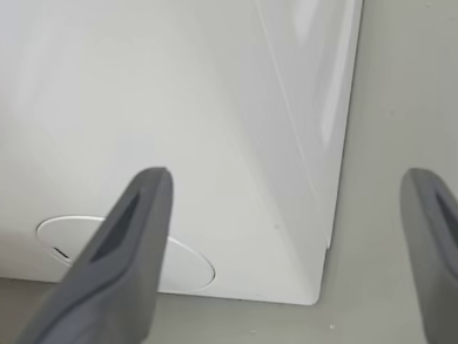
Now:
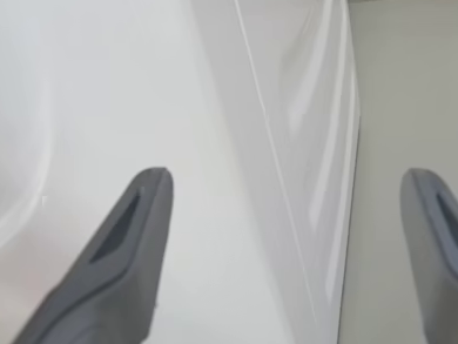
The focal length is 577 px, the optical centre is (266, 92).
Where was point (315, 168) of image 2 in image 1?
out of view
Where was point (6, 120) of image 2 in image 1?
out of view
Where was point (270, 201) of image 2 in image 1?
out of view
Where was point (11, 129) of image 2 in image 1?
out of view
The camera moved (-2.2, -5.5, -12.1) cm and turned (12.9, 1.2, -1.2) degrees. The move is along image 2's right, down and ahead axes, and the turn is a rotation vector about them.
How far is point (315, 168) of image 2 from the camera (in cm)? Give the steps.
Match in image 1: out of view, so can't triangulate
Estimated depth ~ 41.6 cm
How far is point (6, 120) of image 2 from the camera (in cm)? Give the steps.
Match in image 1: out of view, so can't triangulate
Estimated depth ~ 28.7 cm
